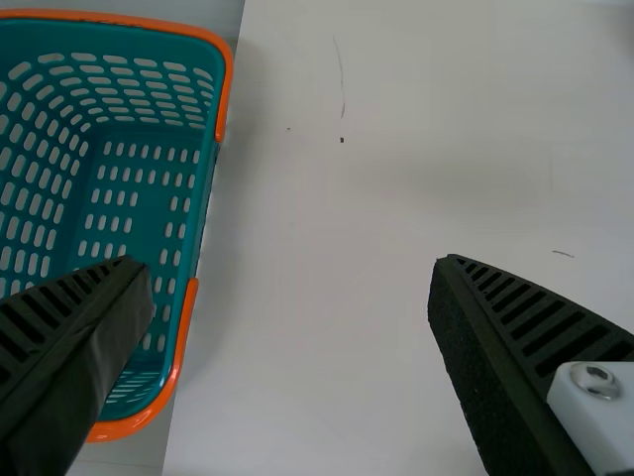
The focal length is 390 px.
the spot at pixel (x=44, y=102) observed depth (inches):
18
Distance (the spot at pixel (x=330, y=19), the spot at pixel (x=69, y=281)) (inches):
18
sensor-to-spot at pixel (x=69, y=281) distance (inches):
4
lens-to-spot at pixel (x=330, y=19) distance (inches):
18
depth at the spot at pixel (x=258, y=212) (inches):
15
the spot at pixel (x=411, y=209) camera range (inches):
16
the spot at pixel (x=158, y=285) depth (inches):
20
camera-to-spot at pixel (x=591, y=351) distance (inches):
3
